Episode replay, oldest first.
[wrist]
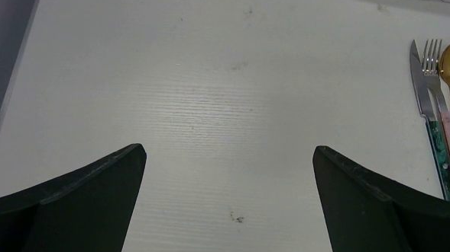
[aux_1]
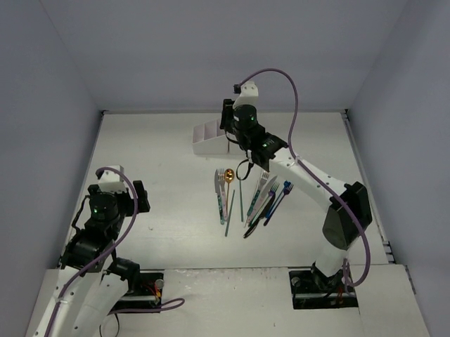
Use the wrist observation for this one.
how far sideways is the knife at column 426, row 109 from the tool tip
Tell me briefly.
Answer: Around 9.6 in to the right.
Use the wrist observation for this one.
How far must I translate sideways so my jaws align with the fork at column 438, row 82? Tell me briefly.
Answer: Something like 10.5 in to the right.
